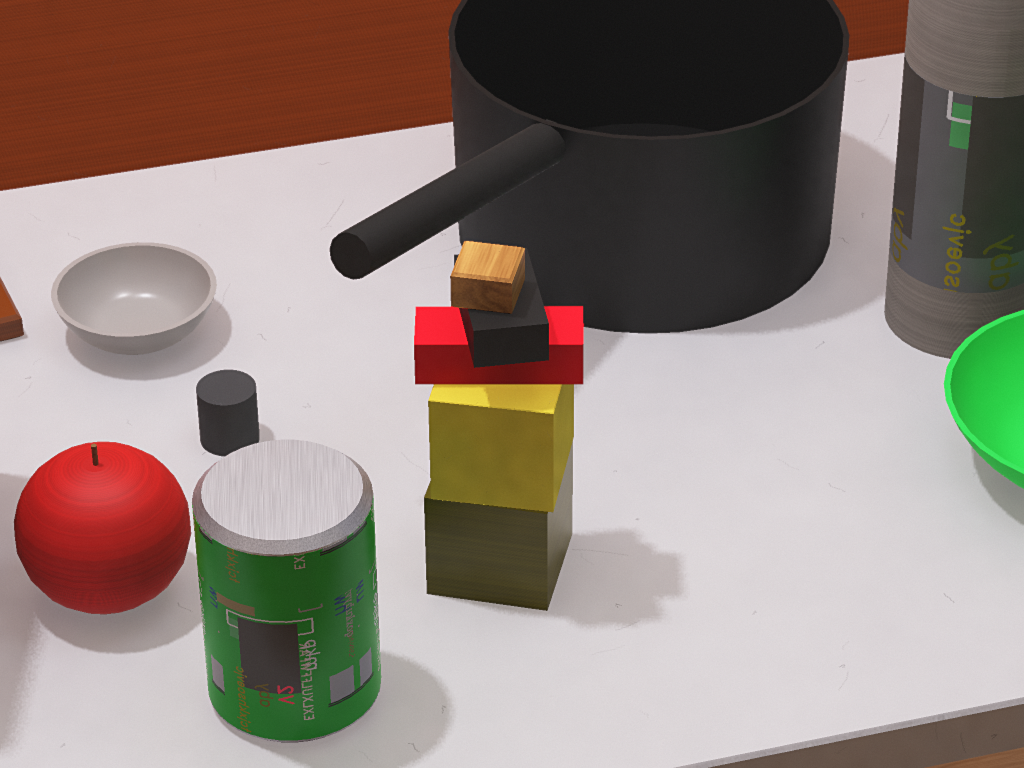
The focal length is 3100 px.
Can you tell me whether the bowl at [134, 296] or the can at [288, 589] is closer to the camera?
The can.
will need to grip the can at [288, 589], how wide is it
0.07 metres.
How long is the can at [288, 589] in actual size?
0.13 metres.
